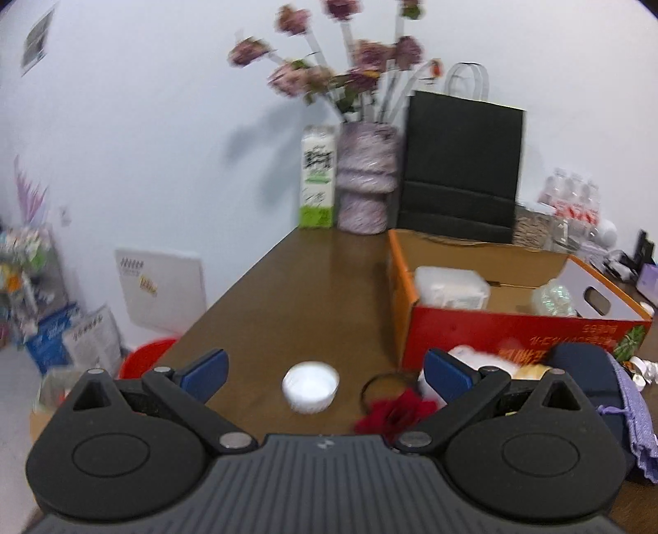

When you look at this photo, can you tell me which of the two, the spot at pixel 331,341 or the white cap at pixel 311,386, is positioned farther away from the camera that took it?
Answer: spot at pixel 331,341
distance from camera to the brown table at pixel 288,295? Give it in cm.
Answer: 39.2
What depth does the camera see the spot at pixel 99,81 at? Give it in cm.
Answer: 73.7
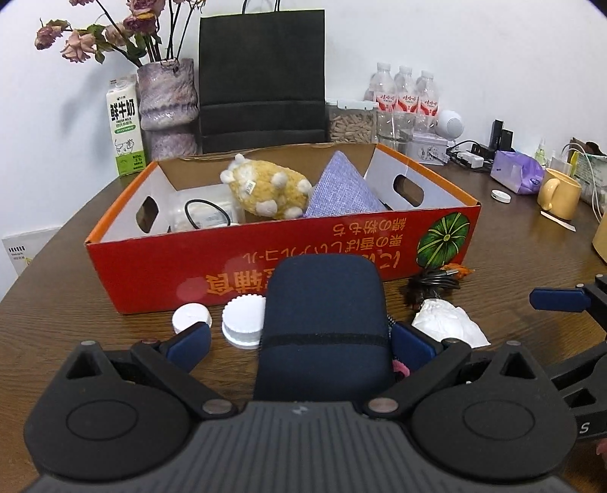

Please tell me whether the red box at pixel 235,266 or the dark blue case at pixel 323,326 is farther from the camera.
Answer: red box
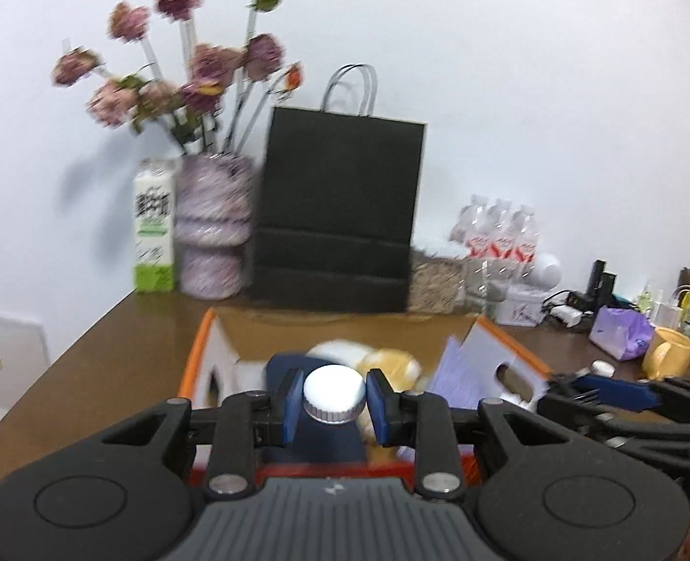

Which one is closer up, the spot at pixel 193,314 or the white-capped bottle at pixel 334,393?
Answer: white-capped bottle at pixel 334,393
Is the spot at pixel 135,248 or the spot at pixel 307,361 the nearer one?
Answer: spot at pixel 307,361
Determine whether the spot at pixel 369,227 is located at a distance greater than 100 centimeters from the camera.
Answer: no
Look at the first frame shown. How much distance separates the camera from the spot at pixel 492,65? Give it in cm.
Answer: 54.1
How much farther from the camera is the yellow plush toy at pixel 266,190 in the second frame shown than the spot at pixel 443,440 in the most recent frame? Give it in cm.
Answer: 18.9
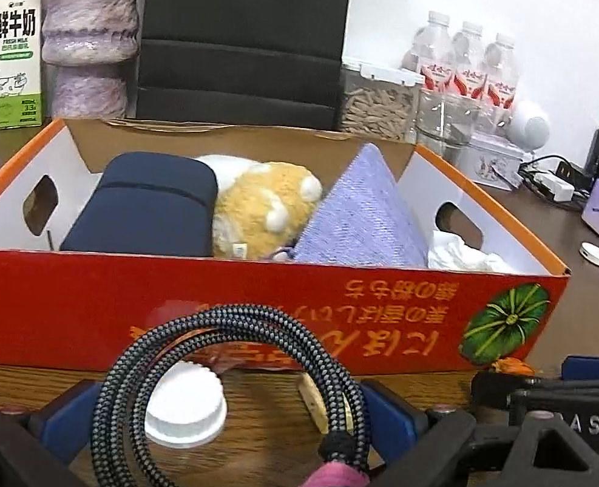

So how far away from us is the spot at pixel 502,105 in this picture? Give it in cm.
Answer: 65.8
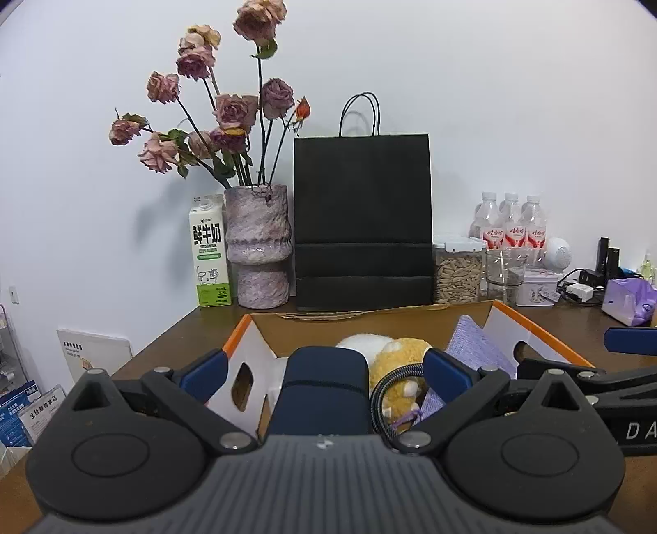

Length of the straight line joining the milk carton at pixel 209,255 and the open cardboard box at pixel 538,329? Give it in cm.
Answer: 58.6
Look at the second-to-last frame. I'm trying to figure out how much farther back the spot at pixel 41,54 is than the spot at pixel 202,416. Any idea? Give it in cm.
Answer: 34.1
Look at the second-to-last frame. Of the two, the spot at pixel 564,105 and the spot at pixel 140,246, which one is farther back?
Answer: spot at pixel 564,105
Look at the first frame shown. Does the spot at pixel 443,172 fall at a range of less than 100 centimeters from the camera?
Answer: yes
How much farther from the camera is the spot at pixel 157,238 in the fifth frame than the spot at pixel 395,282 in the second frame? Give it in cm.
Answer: 47.1
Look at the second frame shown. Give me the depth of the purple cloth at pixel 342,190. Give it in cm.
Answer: 27.7
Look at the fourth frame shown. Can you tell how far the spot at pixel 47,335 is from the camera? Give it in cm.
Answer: 18.1
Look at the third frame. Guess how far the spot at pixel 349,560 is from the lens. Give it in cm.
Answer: 4.0
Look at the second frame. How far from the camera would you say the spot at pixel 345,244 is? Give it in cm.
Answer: 20.6
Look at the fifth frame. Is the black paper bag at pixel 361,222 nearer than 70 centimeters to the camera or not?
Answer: yes
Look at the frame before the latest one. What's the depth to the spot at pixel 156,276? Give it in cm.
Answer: 17.6
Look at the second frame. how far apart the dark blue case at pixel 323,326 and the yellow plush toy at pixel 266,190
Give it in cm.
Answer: 16.3
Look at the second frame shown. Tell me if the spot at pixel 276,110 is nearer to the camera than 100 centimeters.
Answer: yes
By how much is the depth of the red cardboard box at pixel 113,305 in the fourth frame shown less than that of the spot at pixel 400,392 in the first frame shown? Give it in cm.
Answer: 6.2
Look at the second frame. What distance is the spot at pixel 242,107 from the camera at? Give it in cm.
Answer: 50.9
